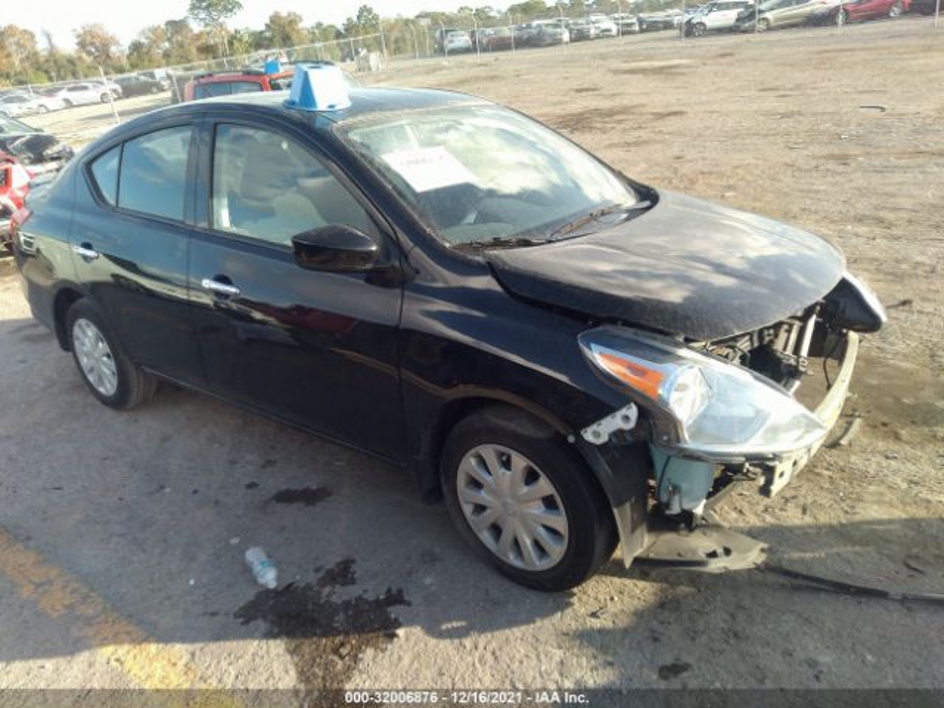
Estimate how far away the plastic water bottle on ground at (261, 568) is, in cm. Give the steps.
Opposite edges: (250, 547), (274, 589)
Real size ≈ 19.7 cm
Apparent size = √((274 - 250)² + (589 - 547)²) = 48 px
Focal length ≈ 770 px
Depth = focal length × real size / apparent size = 770 × 19.7 / 48 = 316.0 cm
